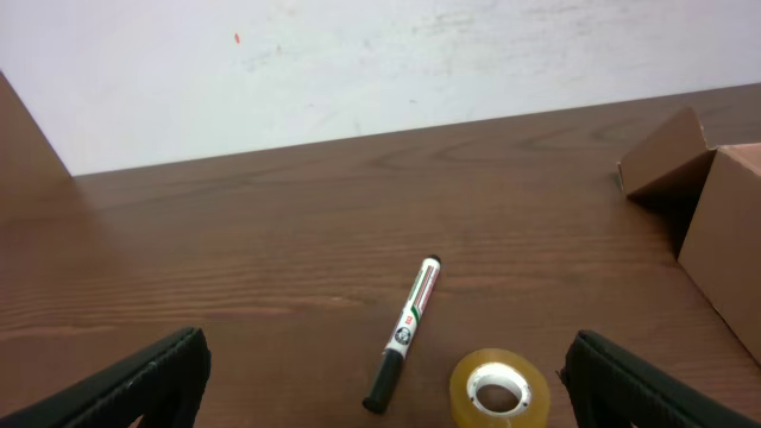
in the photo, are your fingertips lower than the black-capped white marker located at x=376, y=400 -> No.
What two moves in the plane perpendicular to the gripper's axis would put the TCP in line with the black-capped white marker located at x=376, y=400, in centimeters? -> The gripper should go 0.3 centimeters left and 13.4 centimeters down.
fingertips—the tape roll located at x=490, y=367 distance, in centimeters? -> Approximately 16.3 centimeters.
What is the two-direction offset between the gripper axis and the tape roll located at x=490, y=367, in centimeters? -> To line the gripper up with the tape roll located at x=490, y=367 in its own frame, it should move 6.6 centimeters right and 11.3 centimeters down.
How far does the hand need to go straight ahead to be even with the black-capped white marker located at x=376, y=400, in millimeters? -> It's 91 millimeters.
